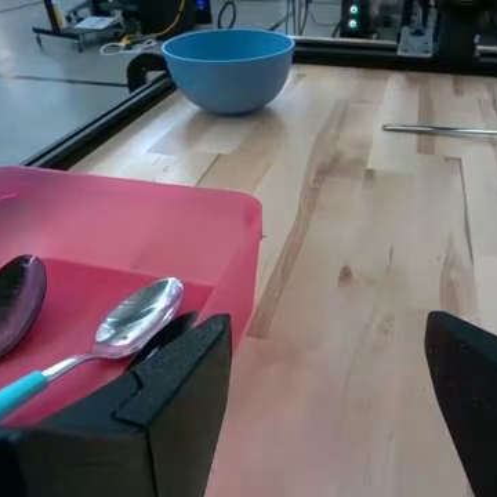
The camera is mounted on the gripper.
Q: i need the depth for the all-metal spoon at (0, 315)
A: About 24.4 cm.
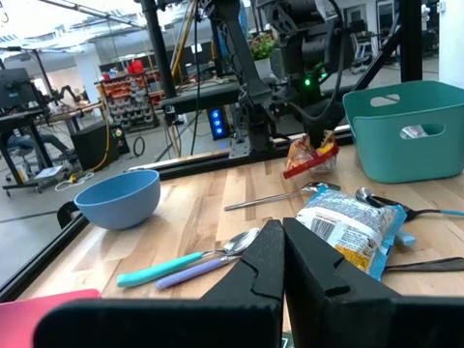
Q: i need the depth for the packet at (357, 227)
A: About 32.5 cm.
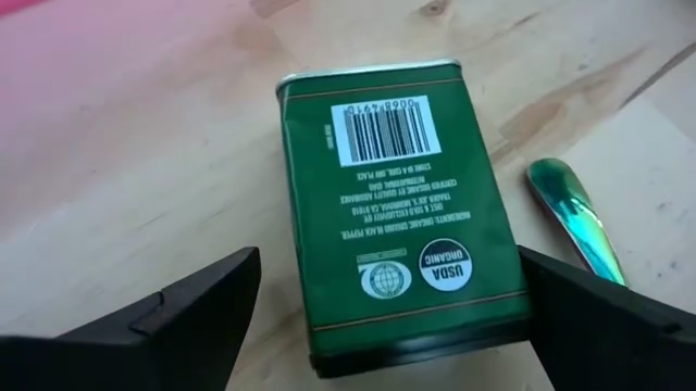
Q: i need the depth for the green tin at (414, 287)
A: About 8.3 cm.
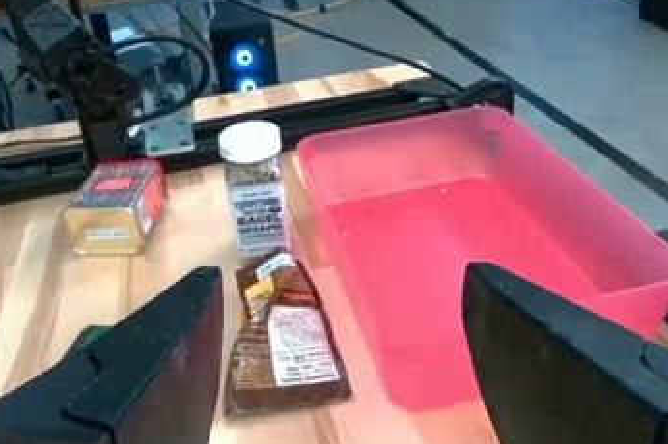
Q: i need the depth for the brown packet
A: About 40.9 cm.
